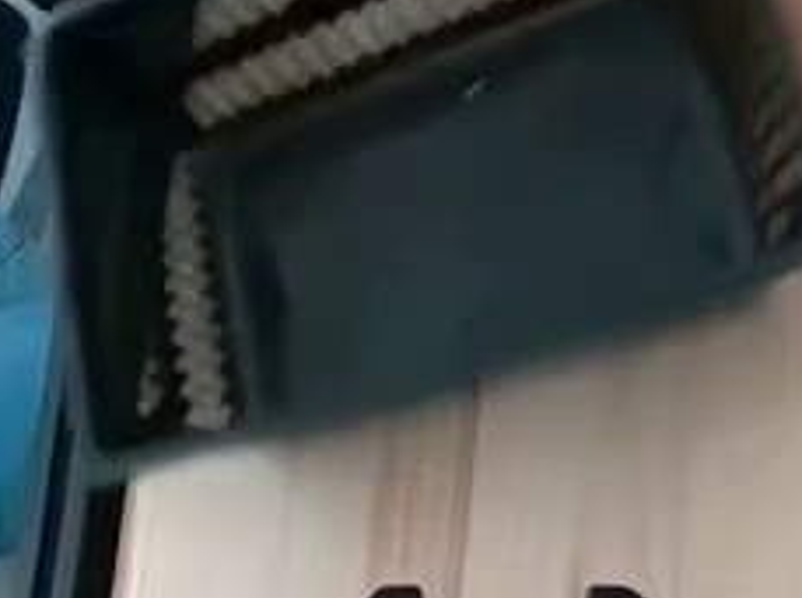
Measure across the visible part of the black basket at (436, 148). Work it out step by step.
True size: about 15.8 cm
Edge pixels: (58, 230), (773, 5)
Size in pixels = sqrt((773 - 58)^2 + (230 - 5)^2) = 750 px
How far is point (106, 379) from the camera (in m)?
0.25
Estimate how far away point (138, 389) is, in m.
0.25
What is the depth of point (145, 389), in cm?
25.6
